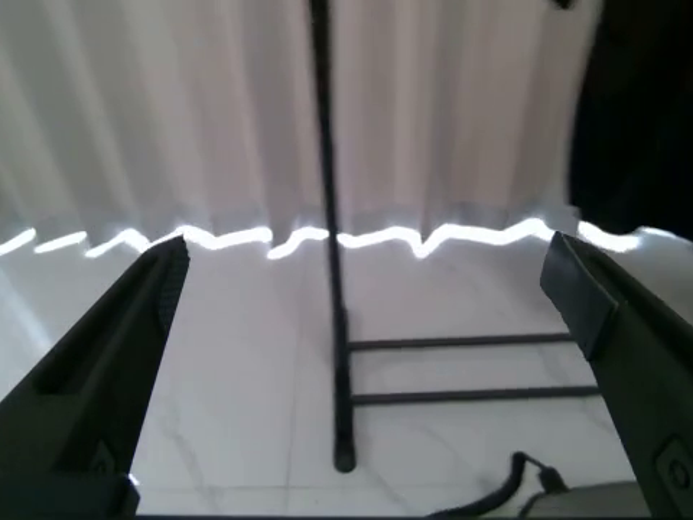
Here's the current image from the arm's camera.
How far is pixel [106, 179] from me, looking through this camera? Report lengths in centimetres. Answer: About 124.2 cm.
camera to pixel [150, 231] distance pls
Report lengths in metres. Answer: About 1.342 m.
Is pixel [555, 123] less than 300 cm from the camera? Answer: Yes.
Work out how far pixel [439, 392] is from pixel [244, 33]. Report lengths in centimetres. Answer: About 89.1 cm.
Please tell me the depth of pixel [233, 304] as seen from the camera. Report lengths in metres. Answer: About 1.145 m.
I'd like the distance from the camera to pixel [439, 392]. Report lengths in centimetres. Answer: About 94.8 cm.
